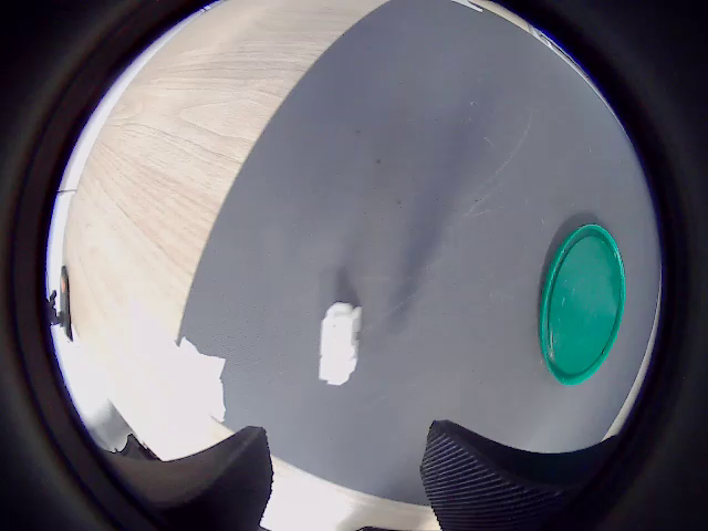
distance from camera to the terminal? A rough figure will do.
12 cm
